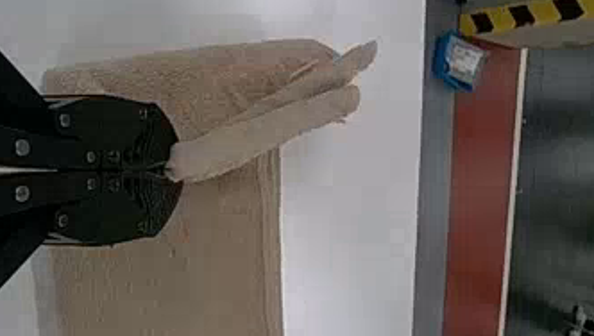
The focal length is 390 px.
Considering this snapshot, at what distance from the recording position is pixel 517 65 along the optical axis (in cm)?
255.3

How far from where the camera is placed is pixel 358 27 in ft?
1.285

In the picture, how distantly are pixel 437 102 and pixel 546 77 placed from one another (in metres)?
1.588

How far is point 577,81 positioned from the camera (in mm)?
3426

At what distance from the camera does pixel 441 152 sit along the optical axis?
2.027 m

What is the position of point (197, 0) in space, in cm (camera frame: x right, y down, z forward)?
(-7.3, -12.3, 28.7)

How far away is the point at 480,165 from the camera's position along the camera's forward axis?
2.348 m

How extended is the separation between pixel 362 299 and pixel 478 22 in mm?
1934

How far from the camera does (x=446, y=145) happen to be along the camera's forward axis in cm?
205.5

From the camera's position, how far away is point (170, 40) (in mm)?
278

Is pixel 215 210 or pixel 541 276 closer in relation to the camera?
pixel 215 210

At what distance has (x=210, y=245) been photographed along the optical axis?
0.309 m

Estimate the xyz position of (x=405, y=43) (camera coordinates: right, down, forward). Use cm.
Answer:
(12.4, -14.3, 43.9)

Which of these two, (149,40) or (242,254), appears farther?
(242,254)

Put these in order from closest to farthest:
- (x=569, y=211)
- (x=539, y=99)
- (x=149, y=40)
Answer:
(x=149, y=40), (x=539, y=99), (x=569, y=211)

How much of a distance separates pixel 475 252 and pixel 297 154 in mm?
2425

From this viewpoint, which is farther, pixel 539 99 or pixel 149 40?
pixel 539 99

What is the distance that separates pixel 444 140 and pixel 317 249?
1.835m

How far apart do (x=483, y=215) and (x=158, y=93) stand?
8.399 ft

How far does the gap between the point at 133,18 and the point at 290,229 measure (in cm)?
21.5

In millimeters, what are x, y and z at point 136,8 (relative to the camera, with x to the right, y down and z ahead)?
(-107, -107, 262)

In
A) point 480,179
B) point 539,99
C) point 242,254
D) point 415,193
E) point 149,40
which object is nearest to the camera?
point 149,40

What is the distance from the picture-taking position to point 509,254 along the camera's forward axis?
9.133 ft
